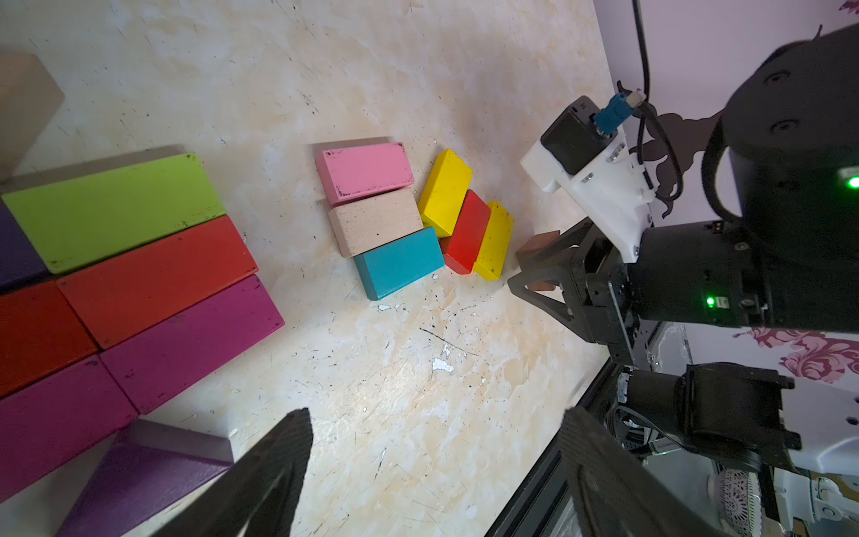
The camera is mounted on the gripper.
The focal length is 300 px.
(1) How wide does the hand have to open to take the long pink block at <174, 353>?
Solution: 0.028 m.
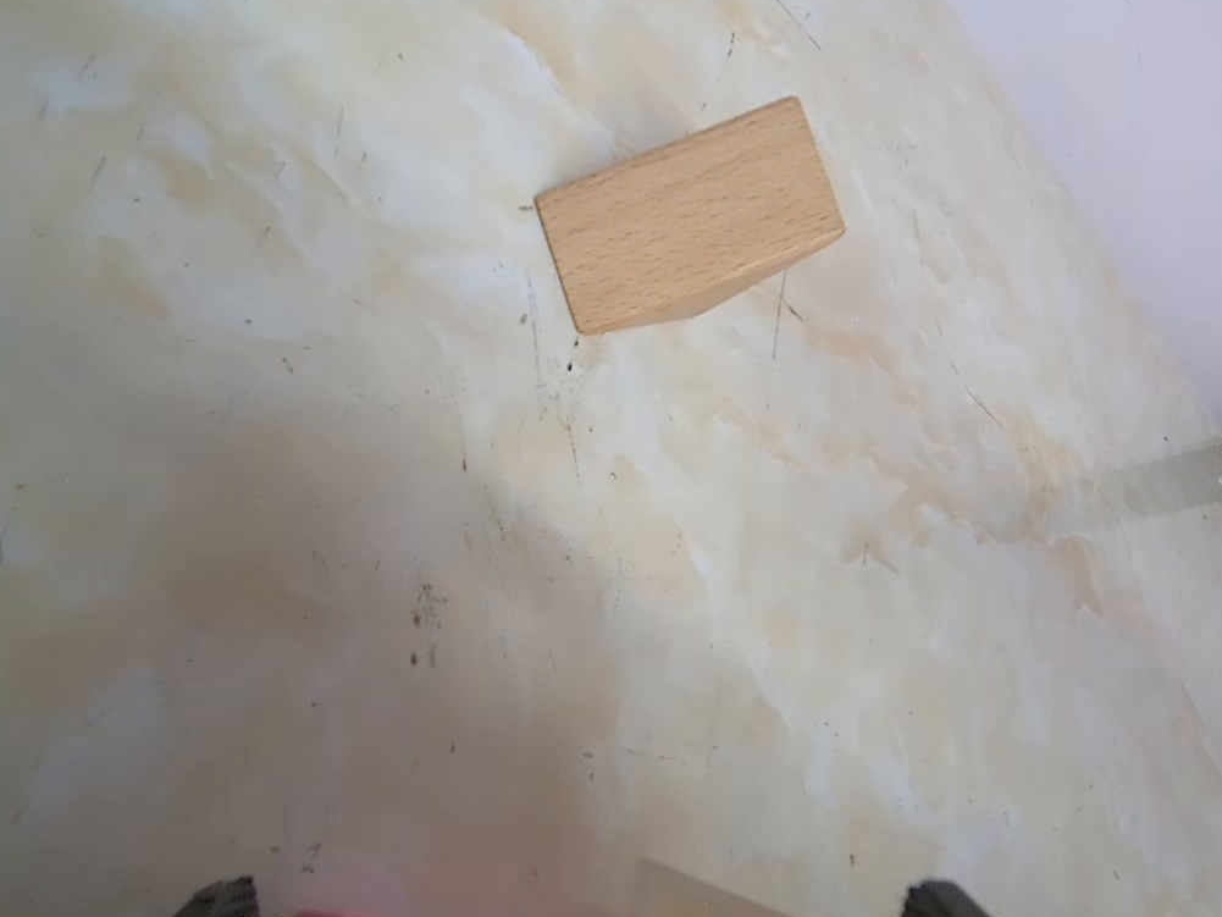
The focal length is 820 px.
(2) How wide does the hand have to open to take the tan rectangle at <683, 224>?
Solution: 0.031 m.
